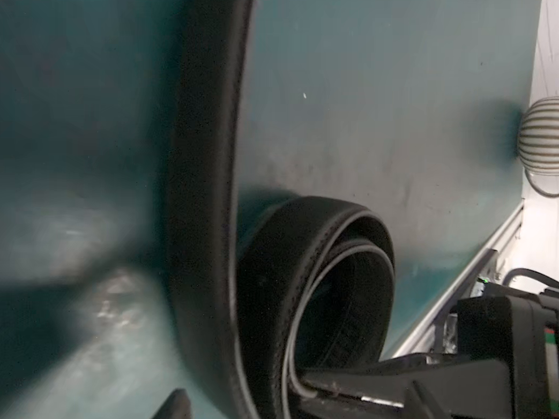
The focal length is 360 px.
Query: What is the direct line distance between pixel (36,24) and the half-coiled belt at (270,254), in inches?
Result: Best guess: 3.5 in.
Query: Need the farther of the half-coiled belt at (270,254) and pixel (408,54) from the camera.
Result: Pixel (408,54) is deeper.
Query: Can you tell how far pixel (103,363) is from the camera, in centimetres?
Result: I'd estimate 11.0 cm.
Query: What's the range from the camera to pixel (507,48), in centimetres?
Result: The depth is 38.9 cm.
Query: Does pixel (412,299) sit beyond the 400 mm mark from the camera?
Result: No
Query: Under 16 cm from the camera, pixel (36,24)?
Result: Yes
